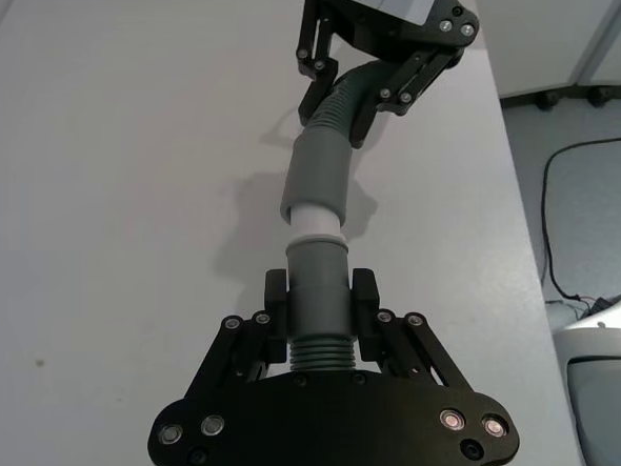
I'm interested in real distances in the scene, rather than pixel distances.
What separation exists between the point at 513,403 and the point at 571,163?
1159 millimetres

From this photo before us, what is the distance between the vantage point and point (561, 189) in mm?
1121

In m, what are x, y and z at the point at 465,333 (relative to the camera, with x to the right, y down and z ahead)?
(0.095, 0.062, 0.253)

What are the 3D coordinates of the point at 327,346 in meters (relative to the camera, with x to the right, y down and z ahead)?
(0.007, 0.043, 0.158)

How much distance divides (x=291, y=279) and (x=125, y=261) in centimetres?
18.1

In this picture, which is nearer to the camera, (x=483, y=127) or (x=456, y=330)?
(x=456, y=330)

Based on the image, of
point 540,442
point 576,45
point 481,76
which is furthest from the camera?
point 576,45

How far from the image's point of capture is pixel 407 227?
11.48 inches

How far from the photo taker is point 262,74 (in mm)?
391

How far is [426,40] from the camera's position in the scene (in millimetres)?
197

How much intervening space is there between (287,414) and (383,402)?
1.12 inches

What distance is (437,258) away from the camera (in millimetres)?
279

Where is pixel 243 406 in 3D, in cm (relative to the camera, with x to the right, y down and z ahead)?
(-2.0, 5.1, 12.0)

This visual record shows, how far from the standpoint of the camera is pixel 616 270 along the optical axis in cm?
99.7

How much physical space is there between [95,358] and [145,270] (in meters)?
0.07

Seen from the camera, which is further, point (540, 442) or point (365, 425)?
point (540, 442)

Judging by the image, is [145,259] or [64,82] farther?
[64,82]

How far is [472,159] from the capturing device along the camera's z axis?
312mm

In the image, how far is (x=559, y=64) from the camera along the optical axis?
3.718 ft

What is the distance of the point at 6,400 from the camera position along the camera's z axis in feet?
0.81

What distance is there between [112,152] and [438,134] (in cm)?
27.6

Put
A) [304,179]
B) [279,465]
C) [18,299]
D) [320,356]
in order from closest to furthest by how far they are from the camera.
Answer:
1. [279,465]
2. [320,356]
3. [304,179]
4. [18,299]

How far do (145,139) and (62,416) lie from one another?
8.96 inches
